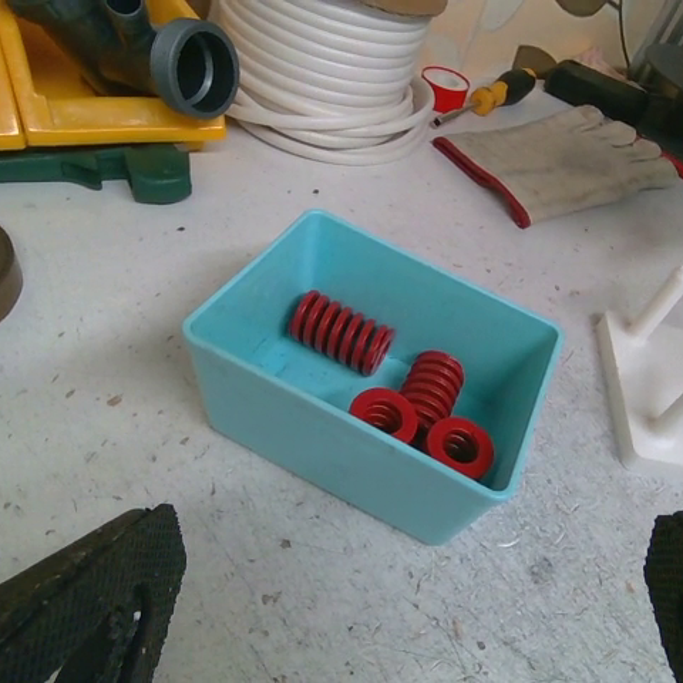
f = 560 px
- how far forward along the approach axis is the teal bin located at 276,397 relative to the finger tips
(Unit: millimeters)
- About 116 millimeters.
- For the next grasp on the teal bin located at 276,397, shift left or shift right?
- Left.
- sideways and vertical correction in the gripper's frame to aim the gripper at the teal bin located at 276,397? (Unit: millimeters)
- Left: 57 millimeters and down: 40 millimeters.
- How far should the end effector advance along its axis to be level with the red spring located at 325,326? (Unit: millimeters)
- About 197 millimeters.
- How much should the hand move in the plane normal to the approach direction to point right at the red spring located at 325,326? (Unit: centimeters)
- Left: 5.1 centimeters and down: 4.4 centimeters.
